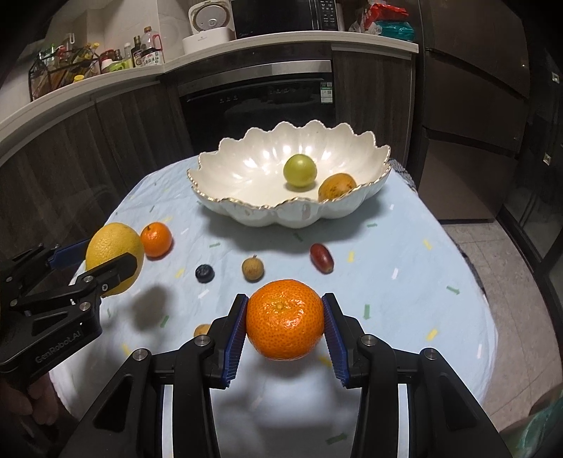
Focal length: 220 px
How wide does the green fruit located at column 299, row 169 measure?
0.046 m.
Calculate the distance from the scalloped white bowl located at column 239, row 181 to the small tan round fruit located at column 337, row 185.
0.181 m.
